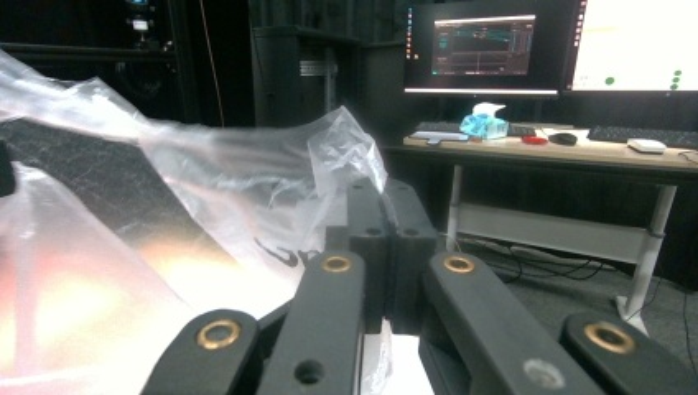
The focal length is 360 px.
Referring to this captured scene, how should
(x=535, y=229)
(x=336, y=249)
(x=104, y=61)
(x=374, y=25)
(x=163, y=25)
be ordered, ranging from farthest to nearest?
1. (x=374, y=25)
2. (x=535, y=229)
3. (x=163, y=25)
4. (x=104, y=61)
5. (x=336, y=249)

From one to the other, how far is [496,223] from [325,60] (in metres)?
1.199

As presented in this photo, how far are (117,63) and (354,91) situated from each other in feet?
3.804

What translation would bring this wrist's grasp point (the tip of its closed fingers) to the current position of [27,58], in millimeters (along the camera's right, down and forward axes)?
(-940, -417, 921)

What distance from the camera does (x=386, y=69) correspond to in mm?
1905

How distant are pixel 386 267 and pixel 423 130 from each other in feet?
4.255

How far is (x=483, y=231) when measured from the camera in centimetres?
161.0

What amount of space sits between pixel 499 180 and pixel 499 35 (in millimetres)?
588

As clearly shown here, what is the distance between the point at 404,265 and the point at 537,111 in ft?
5.613

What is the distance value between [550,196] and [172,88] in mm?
1671

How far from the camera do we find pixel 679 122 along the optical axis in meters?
1.311

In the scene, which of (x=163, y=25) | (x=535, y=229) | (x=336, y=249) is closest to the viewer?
(x=336, y=249)

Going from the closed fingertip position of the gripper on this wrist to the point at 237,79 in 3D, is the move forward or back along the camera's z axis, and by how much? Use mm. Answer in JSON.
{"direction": "forward", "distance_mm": 1313}

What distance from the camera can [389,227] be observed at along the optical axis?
0.287 feet

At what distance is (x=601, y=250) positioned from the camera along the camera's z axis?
1399 millimetres

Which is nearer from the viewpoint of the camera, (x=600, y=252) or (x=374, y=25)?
(x=600, y=252)

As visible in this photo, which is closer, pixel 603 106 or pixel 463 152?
pixel 463 152

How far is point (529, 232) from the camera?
1.525m

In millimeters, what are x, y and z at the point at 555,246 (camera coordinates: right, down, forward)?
(869, 198, 1484)

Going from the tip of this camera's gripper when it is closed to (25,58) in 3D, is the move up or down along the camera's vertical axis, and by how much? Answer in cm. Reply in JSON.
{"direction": "up", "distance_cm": 41.6}

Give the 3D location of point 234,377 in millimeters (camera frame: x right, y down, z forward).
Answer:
(-15, 24, 48)

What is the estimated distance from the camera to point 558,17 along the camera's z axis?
1.236 metres

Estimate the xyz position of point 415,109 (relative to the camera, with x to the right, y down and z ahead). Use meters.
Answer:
(0.357, -0.469, 1.875)

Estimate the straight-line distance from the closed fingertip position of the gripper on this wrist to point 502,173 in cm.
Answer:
159.1

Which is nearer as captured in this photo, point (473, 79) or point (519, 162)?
point (519, 162)

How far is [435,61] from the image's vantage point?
1474 mm

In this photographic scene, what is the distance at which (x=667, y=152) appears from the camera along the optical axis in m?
0.981
